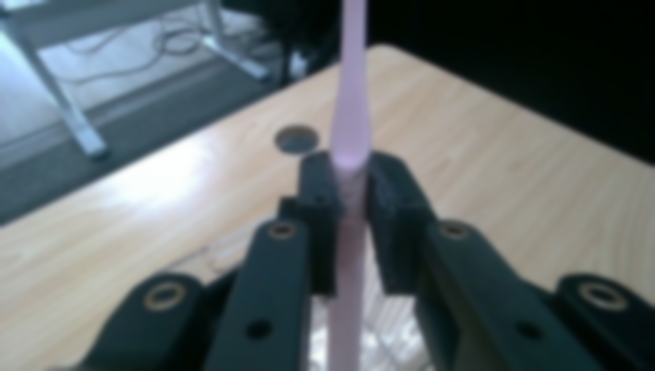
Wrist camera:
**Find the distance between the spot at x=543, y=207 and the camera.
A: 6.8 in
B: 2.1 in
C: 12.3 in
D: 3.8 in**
C

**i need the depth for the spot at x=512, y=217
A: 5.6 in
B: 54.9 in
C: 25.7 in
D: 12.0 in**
D

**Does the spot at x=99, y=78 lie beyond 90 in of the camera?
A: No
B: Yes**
A

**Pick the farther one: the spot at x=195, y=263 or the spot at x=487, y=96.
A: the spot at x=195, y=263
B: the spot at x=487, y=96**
B

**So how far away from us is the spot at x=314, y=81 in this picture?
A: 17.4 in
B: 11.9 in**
A

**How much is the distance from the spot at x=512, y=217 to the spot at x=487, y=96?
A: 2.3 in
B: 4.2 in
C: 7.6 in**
C

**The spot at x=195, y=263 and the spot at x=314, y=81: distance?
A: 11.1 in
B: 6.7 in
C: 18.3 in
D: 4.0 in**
A

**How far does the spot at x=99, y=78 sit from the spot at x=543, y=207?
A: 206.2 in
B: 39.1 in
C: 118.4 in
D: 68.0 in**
D

